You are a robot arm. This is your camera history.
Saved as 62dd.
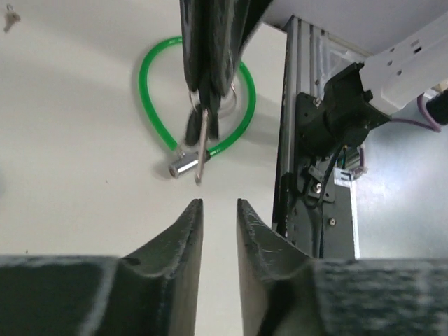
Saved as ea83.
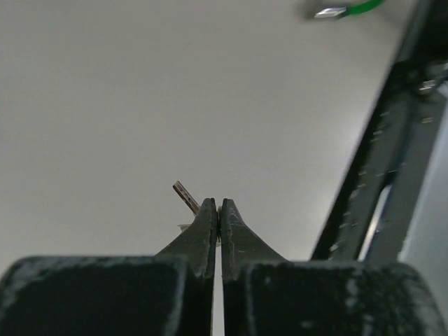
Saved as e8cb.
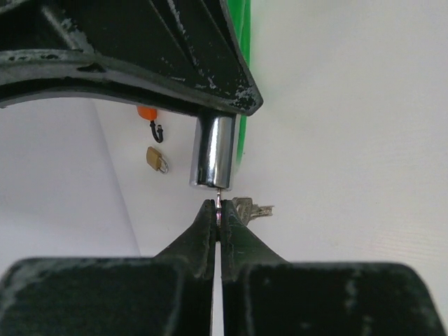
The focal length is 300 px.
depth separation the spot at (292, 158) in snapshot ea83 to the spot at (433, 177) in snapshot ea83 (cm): 9.2
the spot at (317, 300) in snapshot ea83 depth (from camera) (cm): 3.1
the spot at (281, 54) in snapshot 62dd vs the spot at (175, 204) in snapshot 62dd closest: spot at (175, 204) in snapshot 62dd
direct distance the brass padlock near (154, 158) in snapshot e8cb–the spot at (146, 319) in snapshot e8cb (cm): 54.1
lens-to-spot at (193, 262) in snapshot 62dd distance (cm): 9.0
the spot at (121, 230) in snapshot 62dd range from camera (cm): 34.5
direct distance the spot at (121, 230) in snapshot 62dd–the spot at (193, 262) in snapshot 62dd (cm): 28.1
